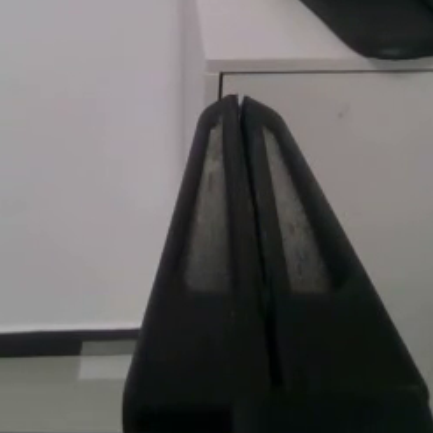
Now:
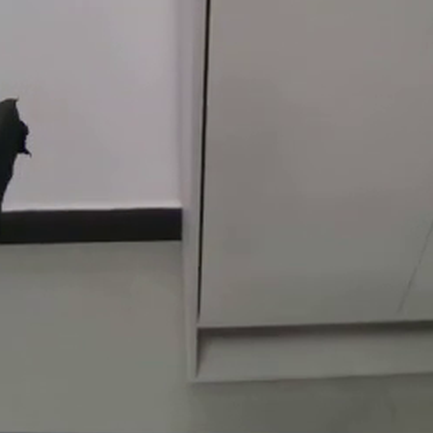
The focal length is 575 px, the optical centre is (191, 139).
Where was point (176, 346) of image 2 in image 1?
out of view
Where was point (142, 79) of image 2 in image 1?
[146, 229]
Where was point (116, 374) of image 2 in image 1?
out of view
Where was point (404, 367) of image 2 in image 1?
out of view
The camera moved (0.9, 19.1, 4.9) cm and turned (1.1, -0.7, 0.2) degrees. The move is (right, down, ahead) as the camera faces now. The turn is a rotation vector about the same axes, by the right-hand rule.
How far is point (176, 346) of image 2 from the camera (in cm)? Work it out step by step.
In image 1: out of view, so can't triangulate
Depth ≈ 68.5 cm
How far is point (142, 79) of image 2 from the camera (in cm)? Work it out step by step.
In image 1: (146, 229)
Lens distortion: small
With the camera's turn undone = (146, 229) rotated by (-1.1, 0.7, -0.2) degrees = (153, 240)
Parallax in y = 240 - 79 = 161 px
Pixels from centre = 240 - 139 = 101 px
Depth = (focal length · move down - pixels from centre · move ahead) / parallax = (575 · 19.1 - 101 · 4.9) / 161 = (10982.5 - 494.9) / 161 = 10487.6 / 161 = 65.1 cm
